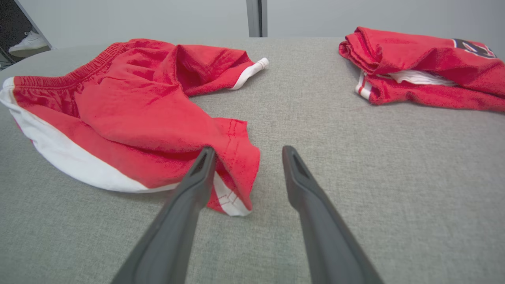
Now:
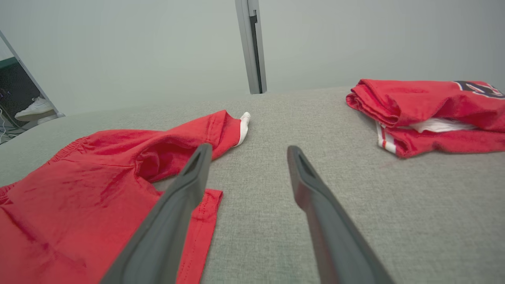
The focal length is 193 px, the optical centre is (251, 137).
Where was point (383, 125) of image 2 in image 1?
[365, 73]
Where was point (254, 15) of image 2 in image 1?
out of view
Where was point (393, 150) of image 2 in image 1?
[367, 96]
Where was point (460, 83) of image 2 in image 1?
[457, 40]
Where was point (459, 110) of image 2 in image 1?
[441, 64]
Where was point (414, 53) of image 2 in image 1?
[428, 11]
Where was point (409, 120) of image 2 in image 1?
[389, 67]
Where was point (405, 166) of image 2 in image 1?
[374, 112]
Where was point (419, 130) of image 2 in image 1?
[398, 80]
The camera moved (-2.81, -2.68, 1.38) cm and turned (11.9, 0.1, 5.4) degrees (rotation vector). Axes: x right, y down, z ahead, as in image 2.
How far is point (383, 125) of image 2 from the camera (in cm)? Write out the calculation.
Same point in image 1: (365, 73)
Lens distortion: small
Without the rotation = (365, 73) rotated by (-11.9, -0.1, -5.4) degrees = (355, 105)
Shift in x = 355 - 383 = -28 px
Pixels from centre = 355 - 251 = 104 px
Depth = (focal length * move right - pixels from centre * move ahead) / shift = (193 * (-2.81) - 104 * 1.38) / (-28) = (-542.33 - 143.52) / (-28) = -685.85 / (-28) = 24.5 cm
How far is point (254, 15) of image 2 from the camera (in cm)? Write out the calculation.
Same point in image 1: out of view, so can't triangulate
Depth ≈ 58.2 cm
